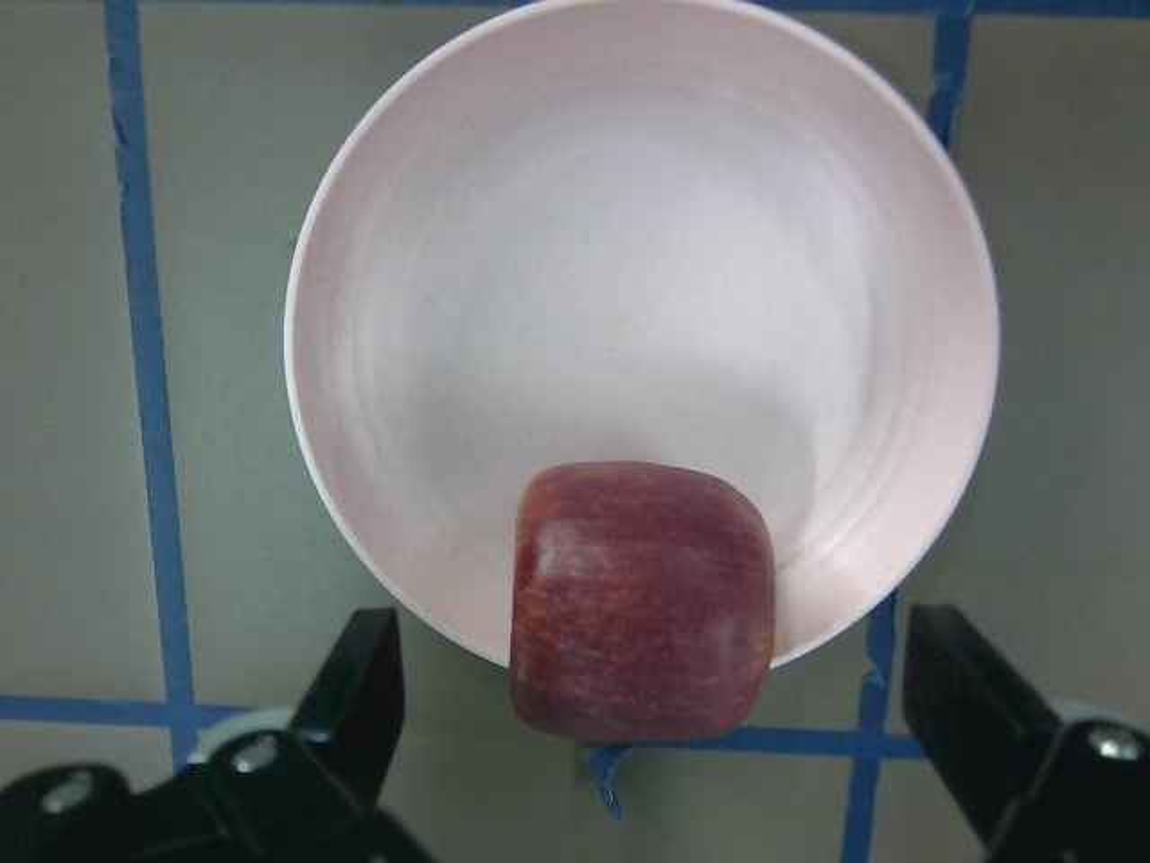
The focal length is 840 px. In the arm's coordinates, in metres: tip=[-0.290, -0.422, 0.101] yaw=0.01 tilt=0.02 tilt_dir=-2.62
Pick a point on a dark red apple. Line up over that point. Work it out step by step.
Dark red apple: at (644, 565)
Where the gripper would land: (645, 557)
Gap right in the picture ≈ 0.000 m
Gap up in the picture ≈ -0.002 m
Picture right, in the arm's axes = (cos(yaw), sin(yaw)) = (cos(0.01), sin(0.01)) = (1.000, 0.010)
Picture up, in the arm's axes = (-sin(yaw), cos(yaw)) = (-0.010, 1.000)
Move = gap right × picture right + gap up × picture up = 0.000 × (1.000, 0.010) + (-0.002) × (-0.010, 1.000) = (0.000, -0.002) m
Goal = tip + move = (-0.290, -0.422) + (0.000, -0.002) = (-0.290, -0.424) m
Length of the move = √(0.000² + (-0.002)²) = 0.002 m
Lined up to begin with (within 0.02 m)? 0.002 < 0.02, so yes
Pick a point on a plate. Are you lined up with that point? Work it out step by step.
Plate: at (629, 229)
Where the gripper would land: (645, 557)
Gap right in the picture ≈ -0.002 m
Gap up in the picture ≈ 0.076 m
Picture right, in the arm's axes = (cos(yaw), sin(yaw)) = (cos(0.01), sin(0.01)) = (1.000, 0.010)
Picture up, in the arm's axes = (-sin(yaw), cos(yaw)) = (-0.010, 1.000)
Move = gap right × picture right + gap up × picture up = -0.002 × (1.000, 0.010) + 0.076 × (-0.010, 1.000) = (-0.003, 0.076) m
Goal = tip + move = (-0.290, -0.422) + (-0.003, 0.076) = (-0.293, -0.346) m
Length of the move = √((-0.003)² + 0.076²) = 0.076 m
Lined up (within 0.02 m)? 0.076 ≥ 0.02, so no
